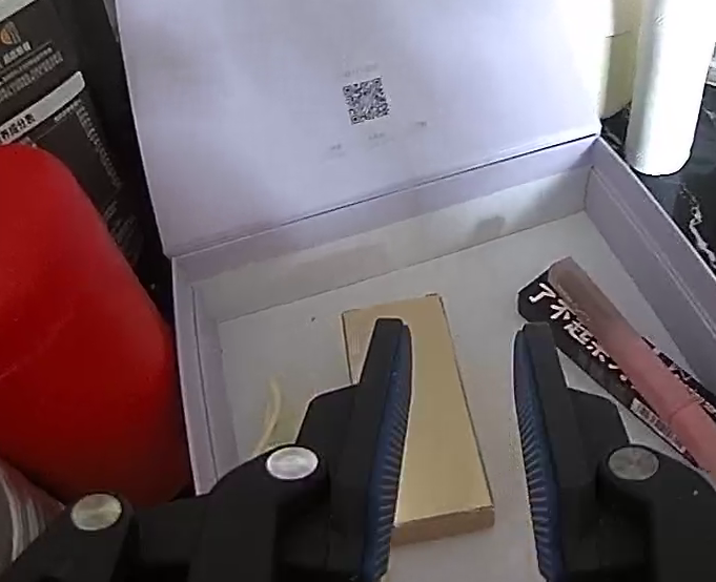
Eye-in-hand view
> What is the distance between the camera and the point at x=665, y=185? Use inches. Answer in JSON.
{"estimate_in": 13.8}
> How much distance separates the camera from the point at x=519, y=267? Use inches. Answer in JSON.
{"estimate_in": 12.9}
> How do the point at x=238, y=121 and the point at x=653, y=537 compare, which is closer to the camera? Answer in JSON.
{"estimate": "point at x=653, y=537"}
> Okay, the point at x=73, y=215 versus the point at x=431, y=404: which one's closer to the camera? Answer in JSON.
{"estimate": "point at x=73, y=215"}
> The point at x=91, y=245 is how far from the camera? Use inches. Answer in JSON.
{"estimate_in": 8.4}
